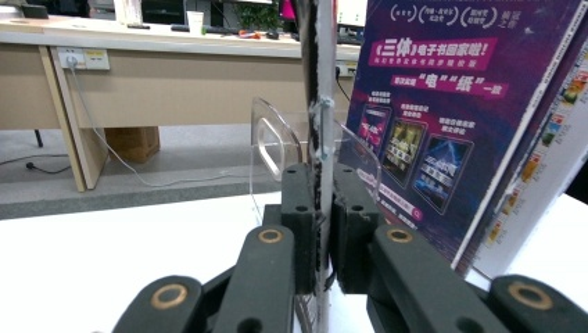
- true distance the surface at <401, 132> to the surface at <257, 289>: 28.6 centimetres
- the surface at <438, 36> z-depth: 26.0 centimetres
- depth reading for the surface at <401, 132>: 30.8 centimetres
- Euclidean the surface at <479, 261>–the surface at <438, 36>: 23.8 centimetres
